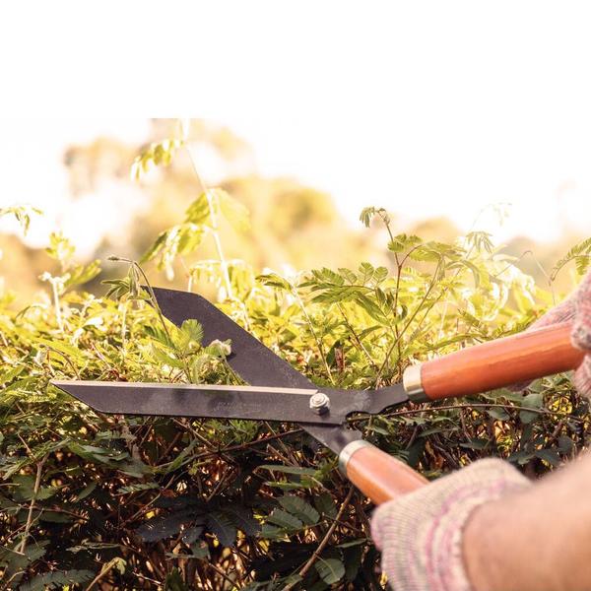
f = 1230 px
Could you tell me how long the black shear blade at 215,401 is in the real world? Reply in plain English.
0.239 metres, roughly.
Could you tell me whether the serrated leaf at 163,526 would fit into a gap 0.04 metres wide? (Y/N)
Y
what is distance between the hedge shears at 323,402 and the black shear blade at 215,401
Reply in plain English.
It's about 0.085 metres.
